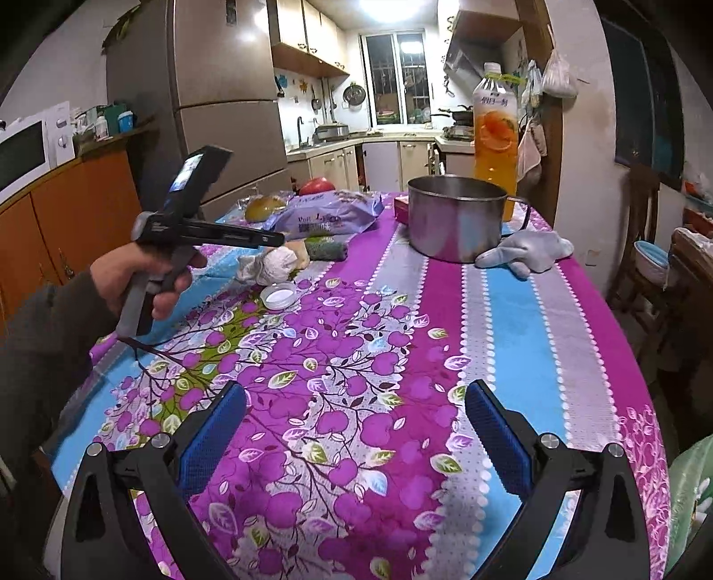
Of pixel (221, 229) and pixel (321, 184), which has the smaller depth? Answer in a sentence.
In the depth comparison of pixel (221, 229) and pixel (321, 184), the closer one is pixel (221, 229).

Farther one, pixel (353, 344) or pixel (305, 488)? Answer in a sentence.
In this photo, of pixel (353, 344) and pixel (305, 488), the more distant one is pixel (353, 344).

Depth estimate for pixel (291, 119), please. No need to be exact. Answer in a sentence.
The camera sees pixel (291, 119) at a depth of 2183 mm.

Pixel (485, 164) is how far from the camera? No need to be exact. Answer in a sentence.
Looking through the camera, pixel (485, 164) is about 393 mm away.

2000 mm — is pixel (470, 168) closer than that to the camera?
yes

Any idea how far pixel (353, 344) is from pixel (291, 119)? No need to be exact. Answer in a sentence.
The distance from pixel (353, 344) to pixel (291, 119) is 2748 mm.

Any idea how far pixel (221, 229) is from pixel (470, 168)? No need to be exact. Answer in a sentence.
Measured in 3D, the distance from pixel (221, 229) to pixel (470, 168) is 1473 mm.

